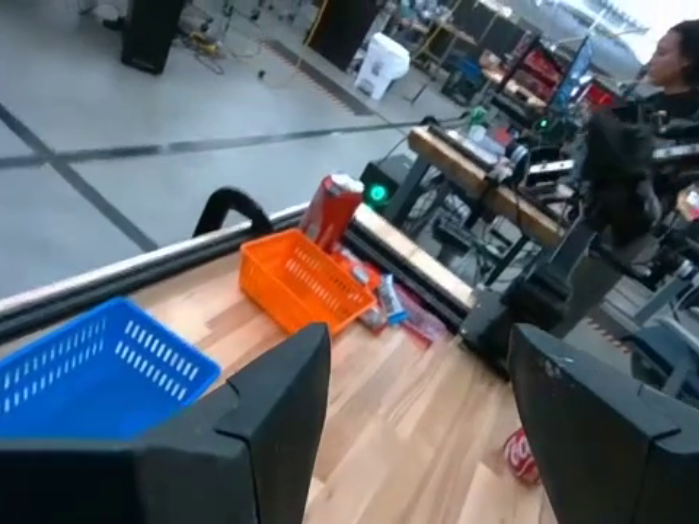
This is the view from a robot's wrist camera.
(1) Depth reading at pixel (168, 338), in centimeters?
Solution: 41.8
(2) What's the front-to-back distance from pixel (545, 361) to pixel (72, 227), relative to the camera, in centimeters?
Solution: 170.0
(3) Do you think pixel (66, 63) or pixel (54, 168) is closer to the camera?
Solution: pixel (54, 168)
